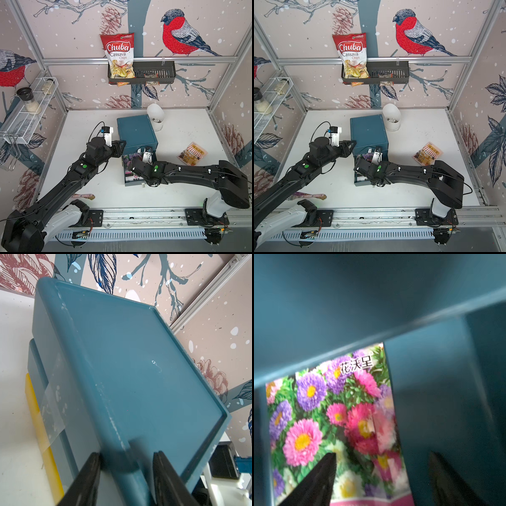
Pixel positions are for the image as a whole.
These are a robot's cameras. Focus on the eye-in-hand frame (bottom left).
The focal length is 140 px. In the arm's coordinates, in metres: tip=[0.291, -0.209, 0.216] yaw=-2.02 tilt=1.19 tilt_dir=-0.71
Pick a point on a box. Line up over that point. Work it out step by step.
Box: at (146, 363)
Going straight down, the gripper lands at: (127, 457)
Gap right in the image ≈ 0.026 m
Gap up in the image ≈ 0.091 m
Image right, in the arm's axes = (cos(yaw), sin(yaw)) = (cos(-2.02), sin(-2.02)) = (-0.434, -0.901)
Image up, in the arm's axes = (-sin(yaw), cos(yaw)) = (0.901, -0.434)
Move = gap right × image right + gap up × image up = 0.026 × (-0.434, -0.901) + 0.091 × (0.901, -0.434) = (0.071, -0.063) m
Goal = tip + move = (0.291, -0.209) + (0.071, -0.063) = (0.362, -0.272) m
Distance to move = √(0.071² + (-0.063)²) = 0.095 m
Lined up before the move (within 0.02 m)? 0.095 ≥ 0.02, so no
